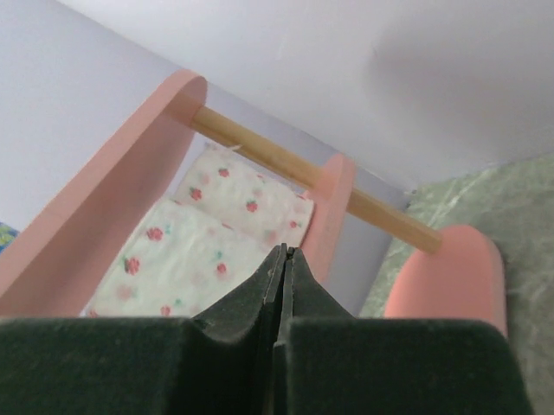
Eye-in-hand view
Operator: How far off is the surface at (250, 296) from whoever took this picture (cm)? Round it.
Robot: It's 9 centimetres away.
Operator: How far off is the surface at (398, 194) from whoever took this picture (cm)? Round it.
Robot: It's 71 centimetres away.
Operator: How far off is the surface at (302, 106) from whoever took this picture (cm)? Round it.
Robot: It's 60 centimetres away.
